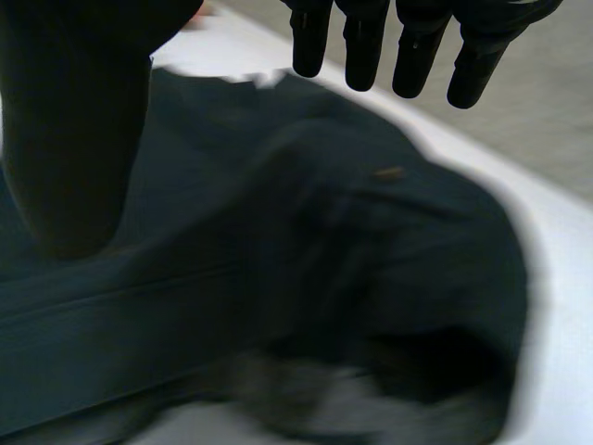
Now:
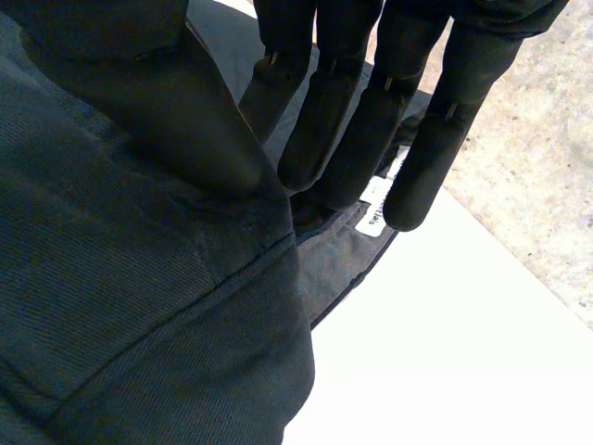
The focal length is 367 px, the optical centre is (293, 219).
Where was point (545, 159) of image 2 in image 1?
[543, 86]
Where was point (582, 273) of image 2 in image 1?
out of view
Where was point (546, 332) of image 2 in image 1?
[570, 225]
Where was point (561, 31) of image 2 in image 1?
out of view
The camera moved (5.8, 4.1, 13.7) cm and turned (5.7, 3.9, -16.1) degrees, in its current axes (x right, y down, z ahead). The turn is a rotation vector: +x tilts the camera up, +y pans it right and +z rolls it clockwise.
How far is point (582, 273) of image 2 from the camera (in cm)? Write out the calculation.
In image 1: out of view, so can't triangulate
Depth by eye ≈ 51.2 cm
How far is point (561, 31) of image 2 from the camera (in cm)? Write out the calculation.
In image 1: out of view, so can't triangulate
Depth by eye ≈ 47.3 cm
